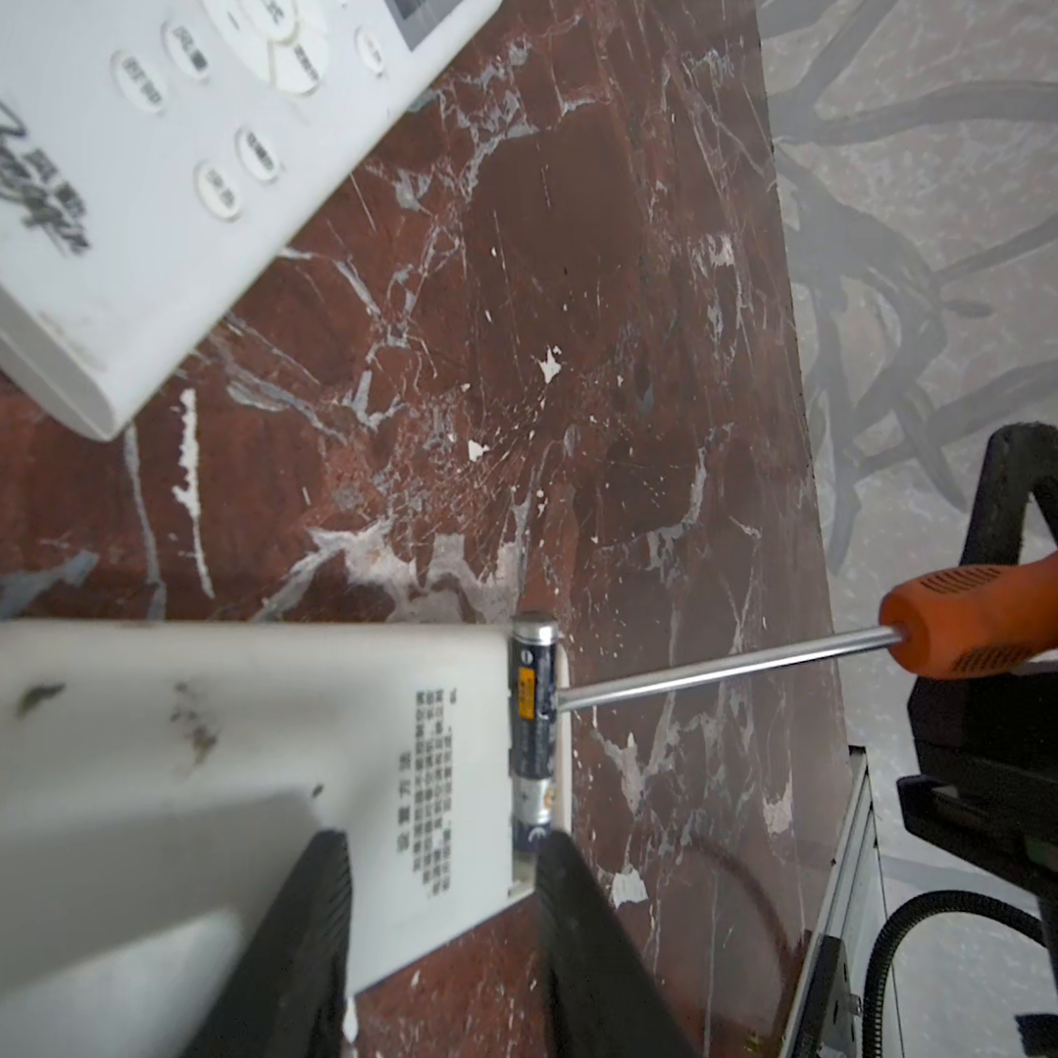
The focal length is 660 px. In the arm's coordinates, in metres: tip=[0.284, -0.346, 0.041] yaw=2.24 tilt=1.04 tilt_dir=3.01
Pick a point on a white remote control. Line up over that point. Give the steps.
White remote control: pixel (165, 775)
Spot straight below the gripper: (372, 858)
Error right in the image ~ -0.034 m
Error up in the image ~ 0.017 m
Image right, in the arm's axes = (cos(yaw), sin(yaw)) = (cos(2.24), sin(2.24)) = (-0.620, 0.784)
Image up, in the arm's axes = (-sin(yaw), cos(yaw)) = (-0.784, -0.620)
Move = error right * image right + error up * image up = -0.034 * (-0.620, 0.784) + 0.017 * (-0.784, -0.620) = (0.008, -0.037) m
Target = tip + move = (0.284, -0.346) + (0.008, -0.037) = (0.292, -0.383) m
Length of the move = sqrt(0.008**2 + (-0.037)**2) = 0.038 m
Lined up before moving (within 0.02 m)? 0.038 >= 0.02, so no
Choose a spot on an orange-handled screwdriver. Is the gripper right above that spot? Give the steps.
Orange-handled screwdriver: pixel (1010, 611)
Spot straight below the gripper: (372, 858)
Error right in the image ~ 0.114 m
Error up in the image ~ 0.035 m
Image right, in the arm's axes = (cos(yaw), sin(yaw)) = (cos(2.24), sin(2.24)) = (-0.620, 0.784)
Image up, in the arm's axes = (-sin(yaw), cos(yaw)) = (-0.784, -0.620)
Move = error right * image right + error up * image up = 0.114 * (-0.620, 0.784) + 0.035 * (-0.784, -0.620) = (-0.098, 0.068) m
Target = tip + move = (0.284, -0.346) + (-0.098, 0.068) = (0.186, -0.278) m
Length of the move = sqrt((-0.098)**2 + 0.068**2) = 0.119 m
Lined up (within 0.02 m)? 0.119 >= 0.02, so no
